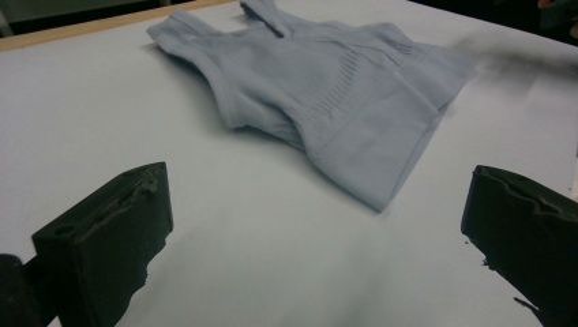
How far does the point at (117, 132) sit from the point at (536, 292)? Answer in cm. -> 26.2 centimetres.
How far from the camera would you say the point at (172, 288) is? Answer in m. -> 0.151 metres.
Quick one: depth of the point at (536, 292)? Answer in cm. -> 6.9 centimetres.
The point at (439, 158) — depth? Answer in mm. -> 241 millimetres.
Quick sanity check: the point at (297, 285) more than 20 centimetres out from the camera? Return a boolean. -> False
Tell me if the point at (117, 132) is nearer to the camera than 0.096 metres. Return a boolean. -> False
